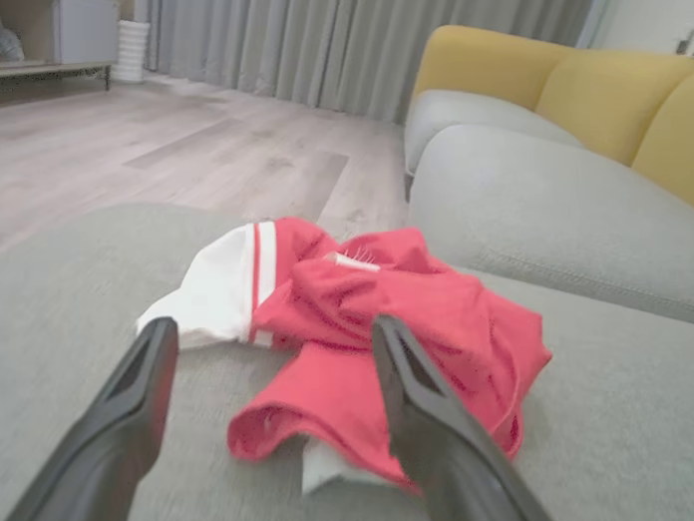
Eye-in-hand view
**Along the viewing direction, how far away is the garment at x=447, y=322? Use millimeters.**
Looks like 229 millimeters.

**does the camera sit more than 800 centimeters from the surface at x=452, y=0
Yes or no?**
no

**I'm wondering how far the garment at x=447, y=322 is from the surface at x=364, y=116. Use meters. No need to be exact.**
It comes to 3.51 meters.

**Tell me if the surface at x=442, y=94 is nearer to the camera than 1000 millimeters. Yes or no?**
no

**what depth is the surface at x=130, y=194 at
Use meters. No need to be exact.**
The surface at x=130, y=194 sits about 1.40 meters away.

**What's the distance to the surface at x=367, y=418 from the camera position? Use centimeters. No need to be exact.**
It's roughly 19 centimeters from the lens.

